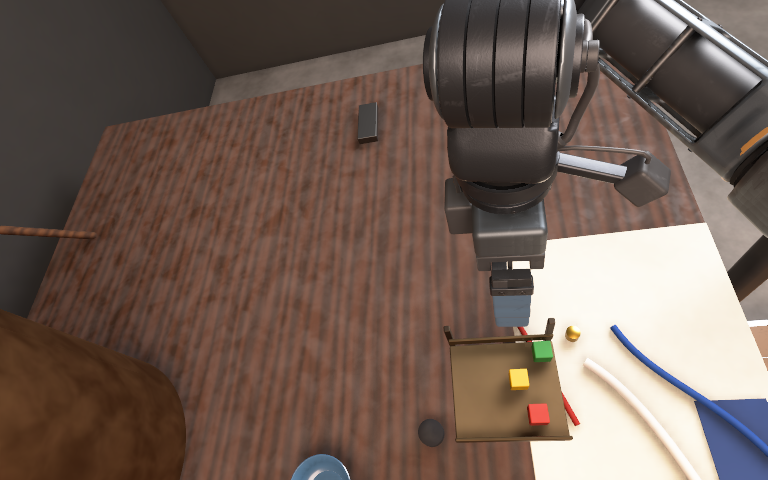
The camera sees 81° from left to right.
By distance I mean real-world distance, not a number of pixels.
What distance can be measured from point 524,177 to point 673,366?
66.9 centimetres

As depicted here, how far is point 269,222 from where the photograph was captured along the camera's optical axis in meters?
1.114

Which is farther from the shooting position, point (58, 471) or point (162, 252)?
point (162, 252)

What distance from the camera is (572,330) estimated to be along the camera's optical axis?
0.796 meters

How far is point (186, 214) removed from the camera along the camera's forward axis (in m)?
1.195

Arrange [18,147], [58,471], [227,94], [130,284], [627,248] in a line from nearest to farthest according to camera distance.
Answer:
[58,471] → [627,248] → [130,284] → [18,147] → [227,94]

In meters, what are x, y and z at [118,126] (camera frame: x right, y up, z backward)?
(-0.859, 0.367, -1.458)

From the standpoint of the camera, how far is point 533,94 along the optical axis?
0.219 m

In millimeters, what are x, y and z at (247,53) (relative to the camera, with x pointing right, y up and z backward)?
(-774, 1058, -2557)

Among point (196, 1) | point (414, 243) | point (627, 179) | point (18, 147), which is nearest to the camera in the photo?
point (627, 179)

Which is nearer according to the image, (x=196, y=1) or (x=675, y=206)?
(x=675, y=206)

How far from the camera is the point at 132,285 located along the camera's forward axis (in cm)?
112.1

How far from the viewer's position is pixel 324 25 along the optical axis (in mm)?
2404

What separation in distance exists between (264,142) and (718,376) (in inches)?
44.68

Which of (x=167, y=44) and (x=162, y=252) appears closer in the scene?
(x=162, y=252)

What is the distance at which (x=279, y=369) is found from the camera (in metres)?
0.920

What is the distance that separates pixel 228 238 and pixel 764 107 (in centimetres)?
103.1

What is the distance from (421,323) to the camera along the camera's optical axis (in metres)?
0.896

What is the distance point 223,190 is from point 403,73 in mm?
590

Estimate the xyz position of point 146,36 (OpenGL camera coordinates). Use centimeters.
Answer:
(-113.1, 96.9, -214.6)

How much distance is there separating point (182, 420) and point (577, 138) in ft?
3.400

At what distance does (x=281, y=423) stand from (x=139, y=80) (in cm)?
186.1

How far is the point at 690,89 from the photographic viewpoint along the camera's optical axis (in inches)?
16.33
